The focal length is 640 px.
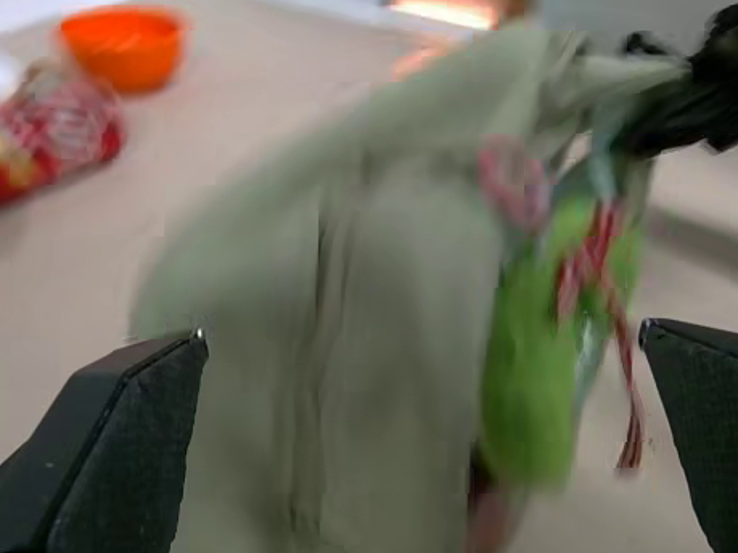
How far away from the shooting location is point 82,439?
6.6cm

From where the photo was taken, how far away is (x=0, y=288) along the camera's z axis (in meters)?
0.349

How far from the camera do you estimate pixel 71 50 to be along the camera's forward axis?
52.9cm

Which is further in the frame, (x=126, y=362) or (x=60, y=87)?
(x=60, y=87)

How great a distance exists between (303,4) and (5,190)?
0.563 meters

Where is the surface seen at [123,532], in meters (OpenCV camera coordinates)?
(-0.027, 0.029, 0.069)

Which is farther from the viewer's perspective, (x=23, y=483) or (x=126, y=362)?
(x=126, y=362)

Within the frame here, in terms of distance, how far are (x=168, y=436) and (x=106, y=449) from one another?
0.056ft

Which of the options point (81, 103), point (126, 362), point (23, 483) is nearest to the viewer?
point (23, 483)

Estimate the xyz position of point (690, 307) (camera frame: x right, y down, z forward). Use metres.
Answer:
(0.191, 0.018, 0.375)

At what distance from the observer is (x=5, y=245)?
14.97 inches

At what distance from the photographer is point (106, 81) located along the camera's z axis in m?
0.541

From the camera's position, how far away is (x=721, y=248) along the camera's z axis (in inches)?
17.01

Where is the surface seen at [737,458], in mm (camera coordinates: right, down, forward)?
(45, 22, 77)

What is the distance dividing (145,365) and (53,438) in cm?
1.7

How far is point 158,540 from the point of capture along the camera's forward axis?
79 mm

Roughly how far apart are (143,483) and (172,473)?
0.011 meters

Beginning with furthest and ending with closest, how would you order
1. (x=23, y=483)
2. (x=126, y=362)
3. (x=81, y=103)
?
(x=81, y=103) > (x=126, y=362) > (x=23, y=483)

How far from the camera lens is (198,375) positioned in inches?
4.02

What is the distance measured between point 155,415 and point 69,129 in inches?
15.62

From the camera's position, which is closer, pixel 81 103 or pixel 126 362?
pixel 126 362

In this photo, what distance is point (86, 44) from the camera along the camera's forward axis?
0.523m
